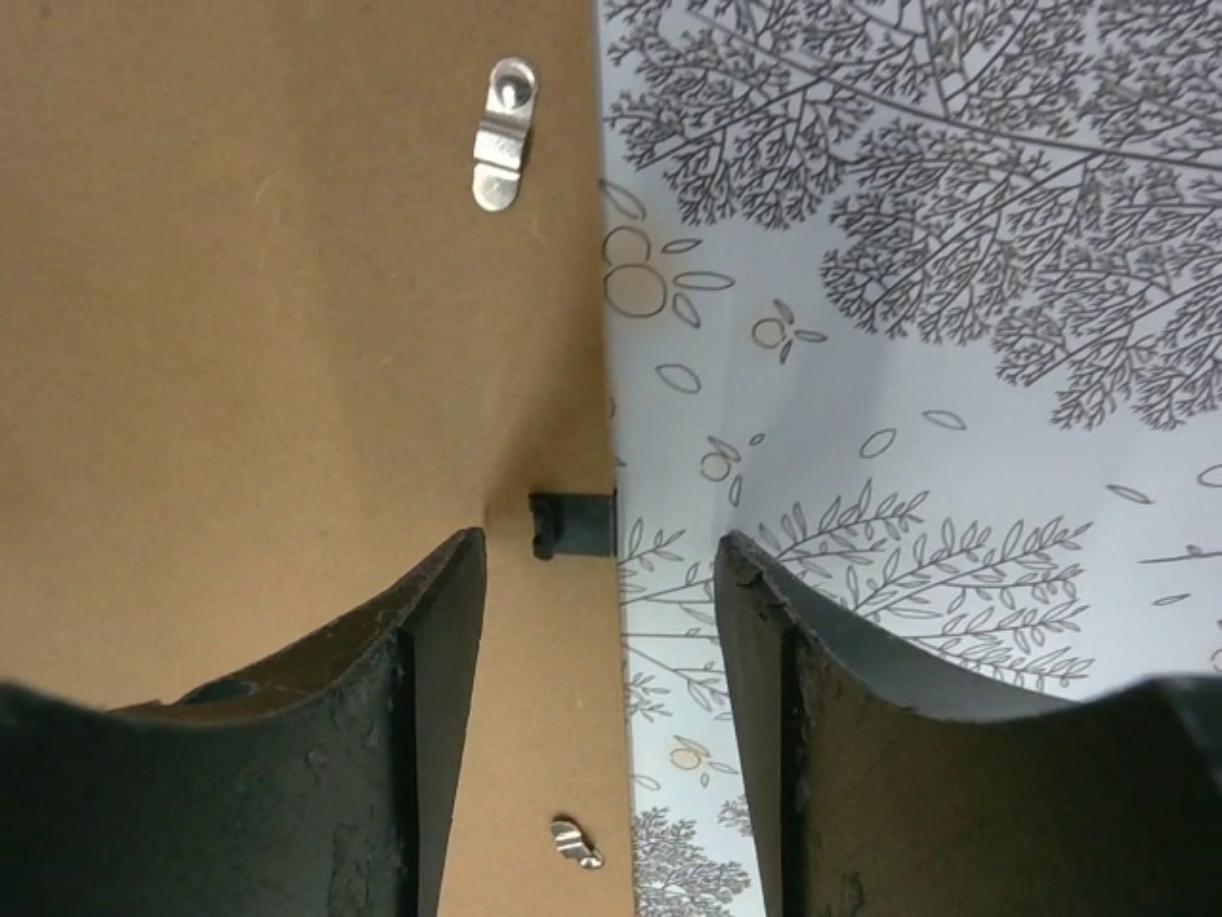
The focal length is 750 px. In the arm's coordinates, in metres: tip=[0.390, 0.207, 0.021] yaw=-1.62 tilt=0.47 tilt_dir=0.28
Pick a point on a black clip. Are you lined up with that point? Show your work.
Black clip: at (575, 524)
Going straight down, the gripper lands at: (603, 529)
Offset right in the picture ≈ -0.006 m
Offset up in the picture ≈ 0.001 m
Picture right, in the arm's axes = (cos(yaw), sin(yaw)) = (cos(-1.62), sin(-1.62)) = (-0.049, -0.999)
Picture up, in the arm's axes = (-sin(yaw), cos(yaw)) = (0.999, -0.049)
Move = offset right × picture right + offset up × picture up = -0.006 × (-0.049, -0.999) + 0.001 × (0.999, -0.049) = (0.001, 0.006) m
Goal = tip + move = (0.390, 0.207) + (0.001, 0.006) = (0.391, 0.213) m
Distance to move = √(0.001² + 0.006²) = 0.006 m
Lined up (within 0.02 m)? 0.006 < 0.02, so yes
